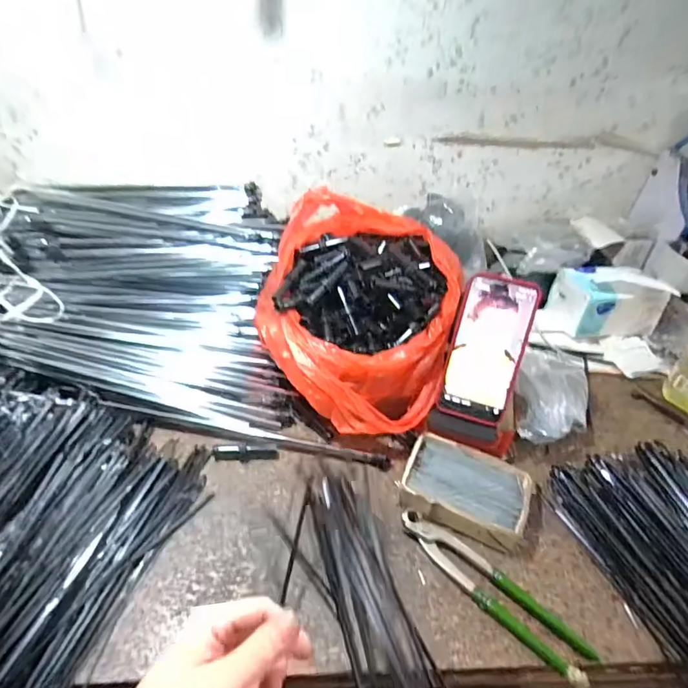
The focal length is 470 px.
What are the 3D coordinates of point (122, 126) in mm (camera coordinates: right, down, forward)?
(-341, -335, 717)

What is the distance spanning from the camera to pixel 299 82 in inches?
27.44

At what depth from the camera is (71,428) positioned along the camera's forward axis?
1.625 feet

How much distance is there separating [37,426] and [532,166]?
32.03 inches

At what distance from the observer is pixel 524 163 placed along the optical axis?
796 millimetres

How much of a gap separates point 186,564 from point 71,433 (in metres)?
0.184

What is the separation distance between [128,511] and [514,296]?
463 millimetres

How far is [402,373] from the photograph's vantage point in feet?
1.769

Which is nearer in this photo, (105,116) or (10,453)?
(10,453)

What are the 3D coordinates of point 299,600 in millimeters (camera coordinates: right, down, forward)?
(-41, 238, 432)

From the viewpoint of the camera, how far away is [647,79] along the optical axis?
73.5 centimetres

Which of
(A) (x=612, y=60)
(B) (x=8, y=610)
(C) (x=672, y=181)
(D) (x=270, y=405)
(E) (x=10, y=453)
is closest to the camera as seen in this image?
(B) (x=8, y=610)

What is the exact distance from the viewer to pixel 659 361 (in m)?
0.734

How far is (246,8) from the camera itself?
635 mm

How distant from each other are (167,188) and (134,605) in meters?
0.630

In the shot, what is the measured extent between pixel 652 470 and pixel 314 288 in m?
0.468

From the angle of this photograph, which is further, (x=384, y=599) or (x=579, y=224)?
(x=579, y=224)

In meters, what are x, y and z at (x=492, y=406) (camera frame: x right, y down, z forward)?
(0.170, 0.071, 0.534)

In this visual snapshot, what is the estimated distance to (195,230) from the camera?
728 millimetres

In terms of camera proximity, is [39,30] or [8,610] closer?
[8,610]

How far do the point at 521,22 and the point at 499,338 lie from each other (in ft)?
1.539

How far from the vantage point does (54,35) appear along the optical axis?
0.631 metres

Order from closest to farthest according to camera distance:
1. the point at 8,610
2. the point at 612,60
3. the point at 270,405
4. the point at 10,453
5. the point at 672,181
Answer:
the point at 8,610
the point at 10,453
the point at 270,405
the point at 612,60
the point at 672,181
